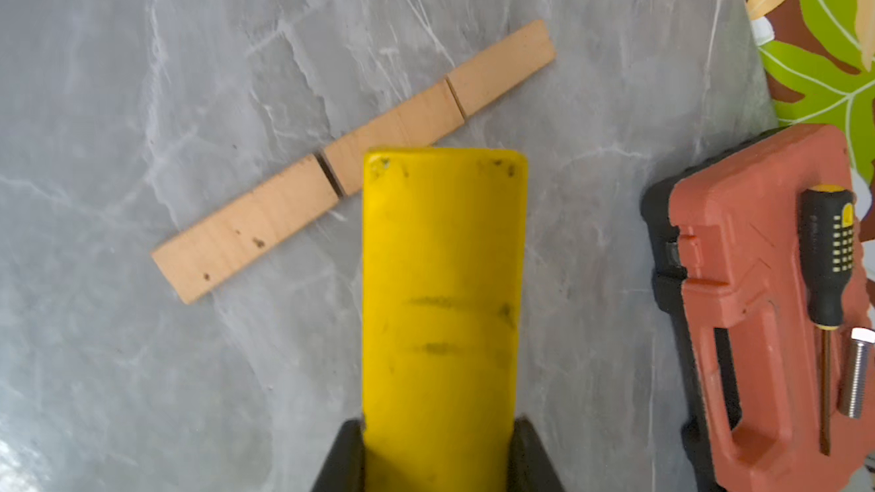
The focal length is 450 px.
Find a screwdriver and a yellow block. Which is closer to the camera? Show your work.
Screwdriver: at (827, 212), depth ~ 29.5 cm
Yellow block: at (443, 201), depth ~ 7.7 cm
Depths: 7.7 < 29.5
Answer: yellow block
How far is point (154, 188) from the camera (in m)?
0.188
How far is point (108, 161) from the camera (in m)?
0.181
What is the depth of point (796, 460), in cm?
31.8
